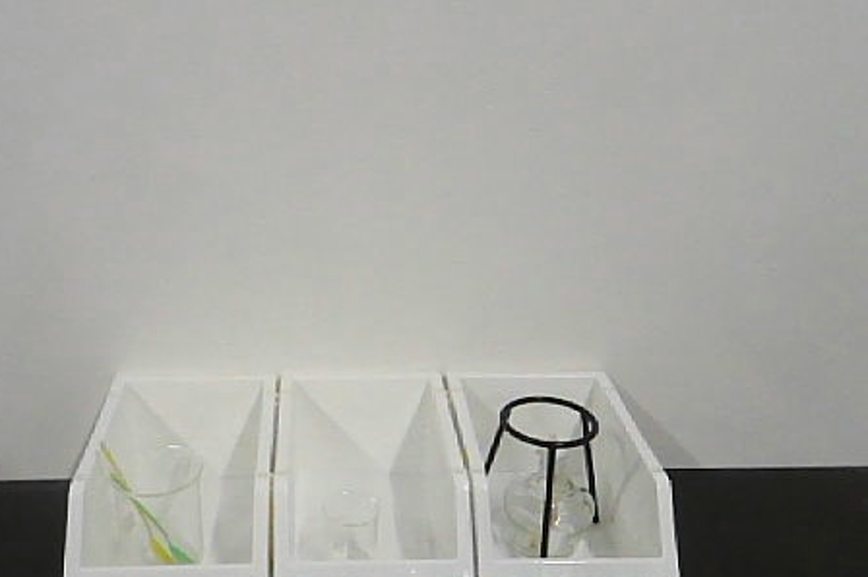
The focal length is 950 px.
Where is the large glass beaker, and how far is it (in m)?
(148, 490), 0.919 m
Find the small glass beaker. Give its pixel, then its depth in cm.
(353, 512), 88.0 cm
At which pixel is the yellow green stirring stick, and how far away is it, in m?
(157, 539), 0.840 m
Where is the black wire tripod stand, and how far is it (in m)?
(580, 442), 0.925 m
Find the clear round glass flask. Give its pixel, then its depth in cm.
(520, 533), 83.9 cm
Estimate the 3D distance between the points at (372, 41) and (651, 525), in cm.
45.5
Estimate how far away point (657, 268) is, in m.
0.882
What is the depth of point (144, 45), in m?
0.789
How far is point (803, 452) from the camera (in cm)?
97.1
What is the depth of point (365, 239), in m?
0.861
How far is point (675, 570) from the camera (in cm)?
73.7
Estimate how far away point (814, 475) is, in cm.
97.4
